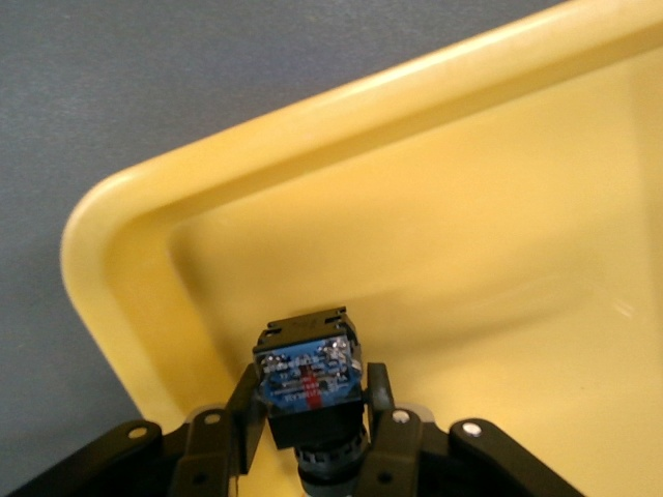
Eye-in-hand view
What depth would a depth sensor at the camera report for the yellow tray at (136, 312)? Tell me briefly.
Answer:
Relative to the camera, the yellow tray at (136, 312) sits at a depth of 14.2 cm.
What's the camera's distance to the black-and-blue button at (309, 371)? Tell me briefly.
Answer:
Seen from the camera, the black-and-blue button at (309, 371) lies at a depth of 13.4 cm.
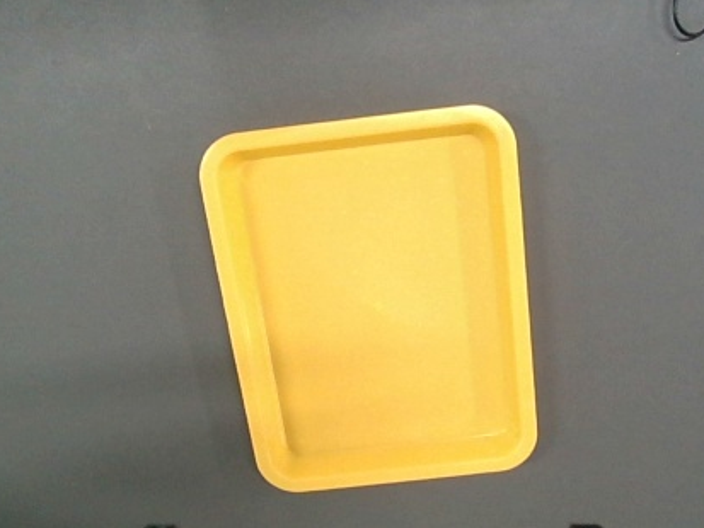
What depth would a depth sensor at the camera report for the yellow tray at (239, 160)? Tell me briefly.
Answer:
Relative to the camera, the yellow tray at (239, 160) sits at a depth of 58.3 cm.
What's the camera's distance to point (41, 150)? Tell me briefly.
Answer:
Seen from the camera, point (41, 150) lies at a depth of 61.0 cm.
